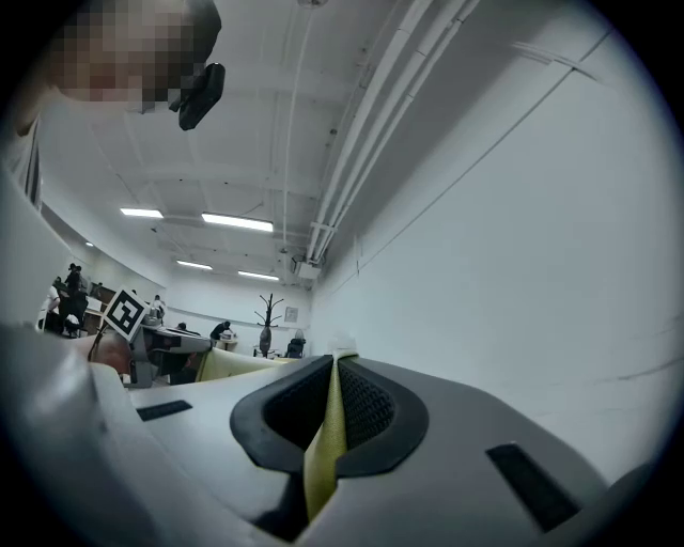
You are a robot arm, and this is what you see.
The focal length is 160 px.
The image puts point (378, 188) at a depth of 1.89 meters.
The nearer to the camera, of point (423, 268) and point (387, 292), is point (423, 268).
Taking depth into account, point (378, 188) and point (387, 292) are 1.34 meters apart.
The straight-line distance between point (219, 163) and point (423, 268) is 3.34 meters.
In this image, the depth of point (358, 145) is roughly 1.54 meters.
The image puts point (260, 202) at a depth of 2.83 meters.
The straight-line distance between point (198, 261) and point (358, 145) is 6.20 meters.
